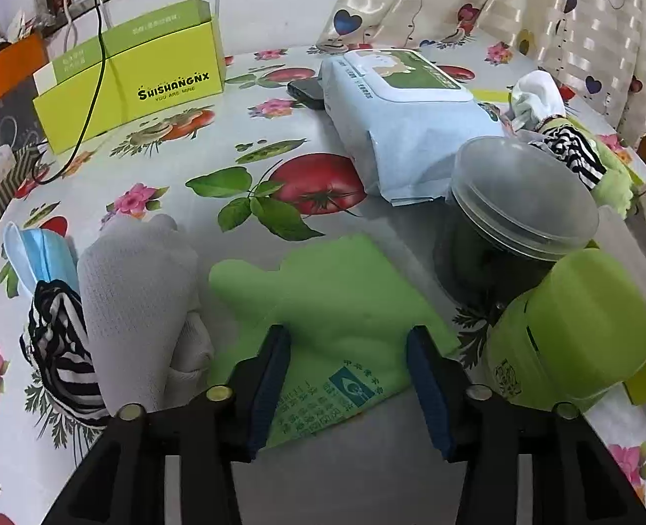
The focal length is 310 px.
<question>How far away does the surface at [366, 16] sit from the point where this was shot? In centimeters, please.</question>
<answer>about 38.9 cm</answer>
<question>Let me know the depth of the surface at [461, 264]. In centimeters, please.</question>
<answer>about 12.6 cm</answer>
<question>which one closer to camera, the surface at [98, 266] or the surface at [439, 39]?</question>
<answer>the surface at [98, 266]</answer>
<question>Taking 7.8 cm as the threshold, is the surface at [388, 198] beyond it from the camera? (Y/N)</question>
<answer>Y</answer>
